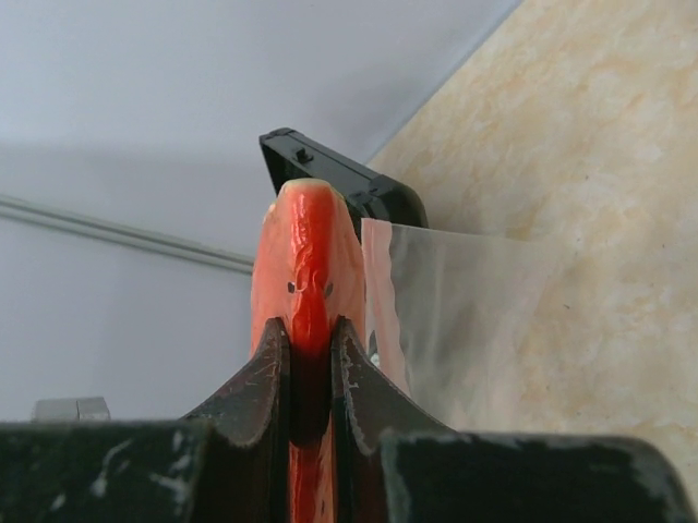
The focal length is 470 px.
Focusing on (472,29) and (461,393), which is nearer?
(461,393)

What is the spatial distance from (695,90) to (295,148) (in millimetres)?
336

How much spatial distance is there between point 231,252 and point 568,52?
27.96 inches

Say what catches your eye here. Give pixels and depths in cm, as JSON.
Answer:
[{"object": "watermelon slice", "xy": [303, 240], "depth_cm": 11.6}]

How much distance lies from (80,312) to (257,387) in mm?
821

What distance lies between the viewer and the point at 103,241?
857 millimetres

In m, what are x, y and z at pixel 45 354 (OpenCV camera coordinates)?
(-0.482, 0.148, 0.721)

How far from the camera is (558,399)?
1.245ft

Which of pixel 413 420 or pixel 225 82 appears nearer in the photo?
pixel 413 420

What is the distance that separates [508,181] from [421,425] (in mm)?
445

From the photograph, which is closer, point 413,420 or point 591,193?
point 413,420

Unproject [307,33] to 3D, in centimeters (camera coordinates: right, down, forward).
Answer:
(-5.2, -28.1, 57.7)

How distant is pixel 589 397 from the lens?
361mm

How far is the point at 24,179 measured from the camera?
751mm

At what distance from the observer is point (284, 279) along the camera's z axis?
0.12 meters

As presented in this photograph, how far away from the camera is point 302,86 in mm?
645

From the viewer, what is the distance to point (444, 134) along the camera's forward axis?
0.59 m

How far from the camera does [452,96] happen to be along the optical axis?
0.59m
